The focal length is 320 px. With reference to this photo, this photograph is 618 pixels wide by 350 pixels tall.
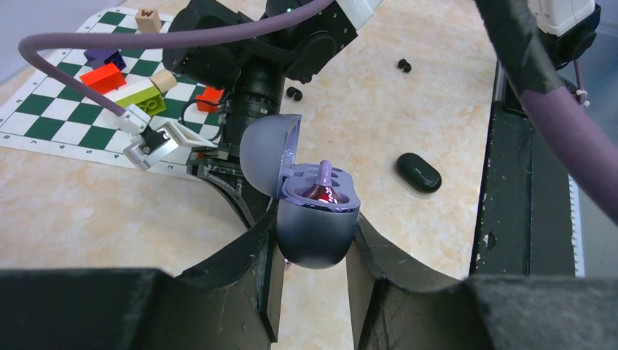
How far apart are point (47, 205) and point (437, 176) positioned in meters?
0.487

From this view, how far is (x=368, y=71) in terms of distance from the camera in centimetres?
55.4

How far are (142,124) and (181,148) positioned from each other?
0.182 meters

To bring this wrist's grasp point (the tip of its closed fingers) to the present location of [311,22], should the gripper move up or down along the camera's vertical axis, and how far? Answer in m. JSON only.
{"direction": "up", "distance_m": 0.153}

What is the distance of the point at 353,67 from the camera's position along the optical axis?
1.827 ft

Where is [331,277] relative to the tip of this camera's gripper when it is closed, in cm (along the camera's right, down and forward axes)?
(1.9, 9.7, 20.7)

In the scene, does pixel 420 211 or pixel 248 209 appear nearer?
pixel 248 209

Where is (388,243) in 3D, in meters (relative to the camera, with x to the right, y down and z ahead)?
(0.023, 0.021, 0.098)

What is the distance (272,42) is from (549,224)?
1.360 feet

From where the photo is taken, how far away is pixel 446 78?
1.846 feet

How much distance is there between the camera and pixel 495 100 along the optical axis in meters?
0.542

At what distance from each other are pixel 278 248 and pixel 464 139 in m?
0.468

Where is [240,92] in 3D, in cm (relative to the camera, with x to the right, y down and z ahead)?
(-7.1, -8.1, 30.7)

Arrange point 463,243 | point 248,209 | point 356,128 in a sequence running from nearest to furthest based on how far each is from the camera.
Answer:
point 248,209
point 463,243
point 356,128

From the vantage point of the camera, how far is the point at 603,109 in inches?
21.56

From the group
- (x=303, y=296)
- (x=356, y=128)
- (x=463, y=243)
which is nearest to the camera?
(x=303, y=296)

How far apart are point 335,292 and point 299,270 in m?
0.047

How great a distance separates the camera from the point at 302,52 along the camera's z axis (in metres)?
0.285

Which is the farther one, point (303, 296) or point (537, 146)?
point (537, 146)

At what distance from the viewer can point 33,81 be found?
47.1cm

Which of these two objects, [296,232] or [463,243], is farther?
[463,243]

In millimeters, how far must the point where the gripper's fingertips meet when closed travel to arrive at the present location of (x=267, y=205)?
187

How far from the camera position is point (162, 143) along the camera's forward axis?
0.885 ft

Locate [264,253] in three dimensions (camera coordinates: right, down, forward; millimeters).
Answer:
(-15, 23, 92)

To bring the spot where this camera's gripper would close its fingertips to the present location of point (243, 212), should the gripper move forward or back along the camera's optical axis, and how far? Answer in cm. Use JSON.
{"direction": "forward", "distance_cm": 17.6}

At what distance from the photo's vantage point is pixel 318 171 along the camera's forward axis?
10.7cm

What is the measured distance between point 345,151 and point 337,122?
56mm
